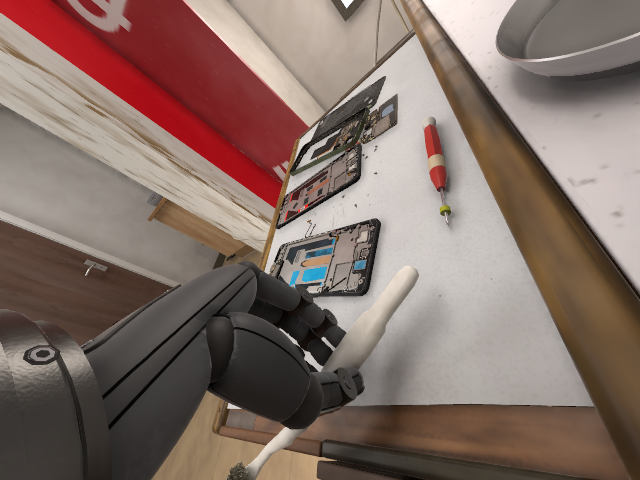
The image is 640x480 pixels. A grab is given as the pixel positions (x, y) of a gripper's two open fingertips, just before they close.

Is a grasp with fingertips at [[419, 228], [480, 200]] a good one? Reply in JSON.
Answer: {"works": true}

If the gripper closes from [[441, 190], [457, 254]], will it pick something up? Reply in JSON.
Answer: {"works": false, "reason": "blocked"}

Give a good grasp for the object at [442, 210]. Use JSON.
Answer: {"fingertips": [[424, 221], [474, 214]]}

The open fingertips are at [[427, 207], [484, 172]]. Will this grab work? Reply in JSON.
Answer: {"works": false, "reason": "slips"}

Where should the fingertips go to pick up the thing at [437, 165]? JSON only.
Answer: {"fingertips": [[418, 170], [459, 149]]}

